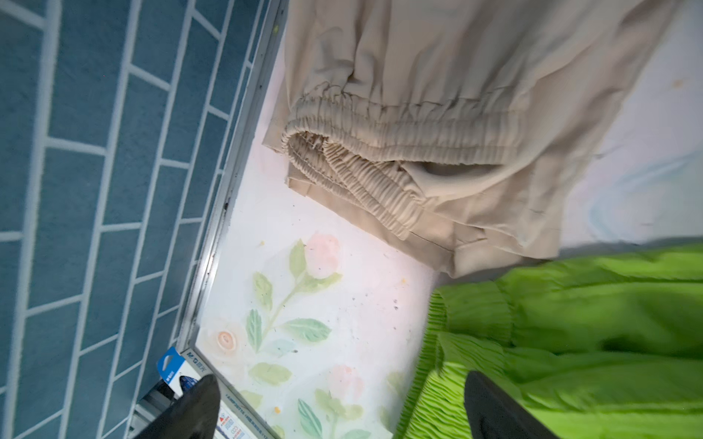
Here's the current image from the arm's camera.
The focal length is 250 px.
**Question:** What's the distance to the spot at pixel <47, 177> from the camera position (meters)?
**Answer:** 0.173 meters

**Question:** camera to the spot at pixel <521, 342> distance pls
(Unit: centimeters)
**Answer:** 20.0 centimeters

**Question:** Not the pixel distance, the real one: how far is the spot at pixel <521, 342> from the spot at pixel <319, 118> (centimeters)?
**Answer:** 22.6 centimeters

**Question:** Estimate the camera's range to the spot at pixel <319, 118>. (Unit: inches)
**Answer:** 7.2 inches

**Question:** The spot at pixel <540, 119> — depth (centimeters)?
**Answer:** 17.7 centimeters

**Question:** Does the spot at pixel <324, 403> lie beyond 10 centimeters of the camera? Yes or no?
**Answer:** yes

